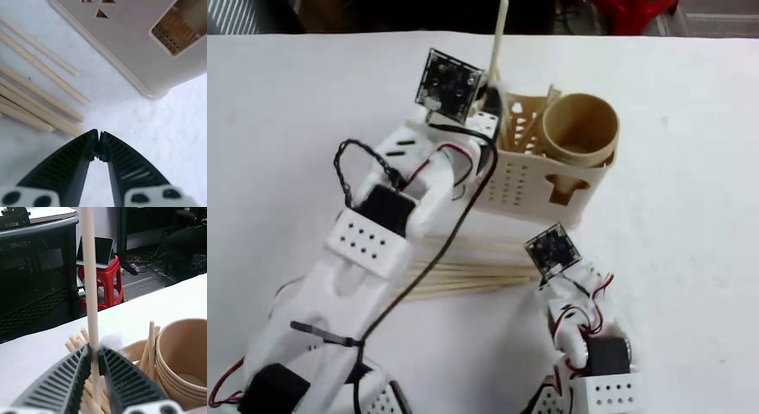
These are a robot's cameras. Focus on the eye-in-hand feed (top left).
Question: For this image, determine the depth of the tabletop at x=172, y=142.
Answer: Its depth is about 7.2 in.

Question: For this image, determine the depth of the spot at x=205, y=146.
Answer: Its depth is about 7.7 in.

Question: For this image, determine the depth of the spot at x=78, y=52.
Answer: Its depth is about 6.9 in.

Question: For this image, determine the depth of the spot at x=158, y=122.
Answer: Its depth is about 7.3 in.

Question: For this image, determine the depth of the spot at x=133, y=191.
Answer: Its depth is about 3.0 in.

Question: For this image, determine the depth of the spot at x=27, y=89.
Answer: Its depth is about 6.1 in.

Question: How far off is the spot at x=184, y=152 from whoever took this picture?
Answer: Approximately 7.4 in.

